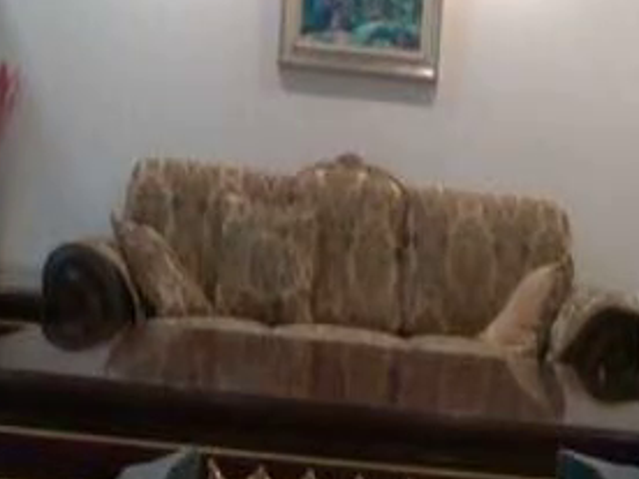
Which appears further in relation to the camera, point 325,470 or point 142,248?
point 142,248

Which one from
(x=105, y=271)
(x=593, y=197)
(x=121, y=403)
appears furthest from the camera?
(x=593, y=197)

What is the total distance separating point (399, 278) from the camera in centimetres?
338.6

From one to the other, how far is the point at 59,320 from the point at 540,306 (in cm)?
185.9

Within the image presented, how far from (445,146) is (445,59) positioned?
0.327 metres

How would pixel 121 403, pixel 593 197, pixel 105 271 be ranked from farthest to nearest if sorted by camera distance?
1. pixel 593 197
2. pixel 105 271
3. pixel 121 403

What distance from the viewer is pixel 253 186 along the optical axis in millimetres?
3421

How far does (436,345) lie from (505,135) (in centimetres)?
105.2

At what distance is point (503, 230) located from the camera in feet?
11.065

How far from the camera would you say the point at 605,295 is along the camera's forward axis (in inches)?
108.47

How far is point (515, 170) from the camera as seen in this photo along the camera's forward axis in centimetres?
368.5

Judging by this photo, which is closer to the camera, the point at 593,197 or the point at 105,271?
the point at 105,271

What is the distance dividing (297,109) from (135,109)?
2.624ft

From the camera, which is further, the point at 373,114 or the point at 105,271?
the point at 373,114

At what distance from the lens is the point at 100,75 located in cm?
371.9

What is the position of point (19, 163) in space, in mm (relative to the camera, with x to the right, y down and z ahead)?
(-1476, -286, 3726)

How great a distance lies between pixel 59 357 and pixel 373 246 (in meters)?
1.793

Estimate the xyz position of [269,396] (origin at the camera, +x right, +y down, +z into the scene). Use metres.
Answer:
(-0.109, 0.260, 1.674)

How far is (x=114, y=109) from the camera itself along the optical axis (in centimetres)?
372.0

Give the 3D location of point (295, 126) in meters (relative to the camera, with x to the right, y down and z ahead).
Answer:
(-0.117, -0.425, 3.709)

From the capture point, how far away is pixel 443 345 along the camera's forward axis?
10.012 feet

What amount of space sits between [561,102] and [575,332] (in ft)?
3.998

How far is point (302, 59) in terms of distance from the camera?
145.36 inches
